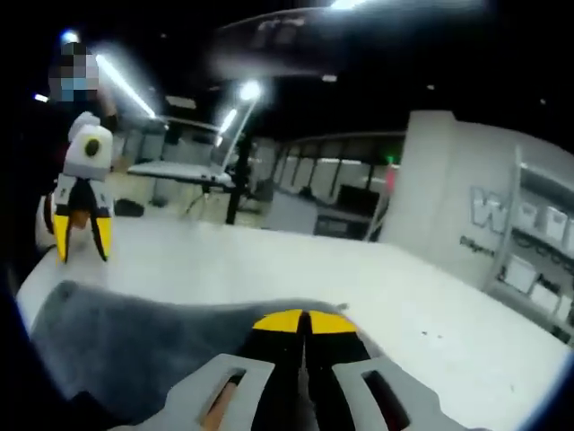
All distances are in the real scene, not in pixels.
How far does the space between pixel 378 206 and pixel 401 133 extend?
1.623 metres

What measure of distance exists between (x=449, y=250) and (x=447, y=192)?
72.6 centimetres

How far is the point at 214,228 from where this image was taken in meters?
0.449

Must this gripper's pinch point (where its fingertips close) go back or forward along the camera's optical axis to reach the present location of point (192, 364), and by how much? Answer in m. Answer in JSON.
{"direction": "back", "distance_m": 0.023}

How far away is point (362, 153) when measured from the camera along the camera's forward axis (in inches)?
144.84

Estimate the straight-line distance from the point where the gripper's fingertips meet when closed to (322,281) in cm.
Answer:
22.0

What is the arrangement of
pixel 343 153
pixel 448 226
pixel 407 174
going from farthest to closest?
1. pixel 343 153
2. pixel 407 174
3. pixel 448 226

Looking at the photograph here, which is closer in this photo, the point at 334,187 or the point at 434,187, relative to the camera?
the point at 434,187

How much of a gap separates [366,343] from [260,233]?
0.395 meters

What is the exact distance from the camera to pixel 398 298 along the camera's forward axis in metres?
0.334

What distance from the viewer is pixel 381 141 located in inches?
130.53

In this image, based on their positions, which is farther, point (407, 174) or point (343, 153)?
point (343, 153)

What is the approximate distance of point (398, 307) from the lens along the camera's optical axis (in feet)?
0.975

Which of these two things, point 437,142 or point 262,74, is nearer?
point 262,74

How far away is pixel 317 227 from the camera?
2.181 m

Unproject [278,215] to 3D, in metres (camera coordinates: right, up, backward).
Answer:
(-0.287, 0.115, -2.642)

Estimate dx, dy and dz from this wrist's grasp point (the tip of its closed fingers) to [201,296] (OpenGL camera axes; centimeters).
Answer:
(-13.1, -3.3, -7.1)

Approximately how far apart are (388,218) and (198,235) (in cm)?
250.9

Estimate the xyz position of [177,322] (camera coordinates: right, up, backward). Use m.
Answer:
(-0.121, -0.098, -0.141)

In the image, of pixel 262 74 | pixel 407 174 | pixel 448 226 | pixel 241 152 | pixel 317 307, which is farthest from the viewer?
pixel 407 174

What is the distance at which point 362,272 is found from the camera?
1.436ft

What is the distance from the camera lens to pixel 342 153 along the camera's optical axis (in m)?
4.088

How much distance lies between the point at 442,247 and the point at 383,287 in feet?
7.144

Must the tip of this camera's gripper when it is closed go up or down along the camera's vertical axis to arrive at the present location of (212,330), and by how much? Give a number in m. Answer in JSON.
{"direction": "down", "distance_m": 0.050}

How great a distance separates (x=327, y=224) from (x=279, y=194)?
86.6 centimetres

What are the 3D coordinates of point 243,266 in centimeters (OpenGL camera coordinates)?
(-9.6, -7.2, -31.2)

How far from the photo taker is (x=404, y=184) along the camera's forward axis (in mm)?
2262
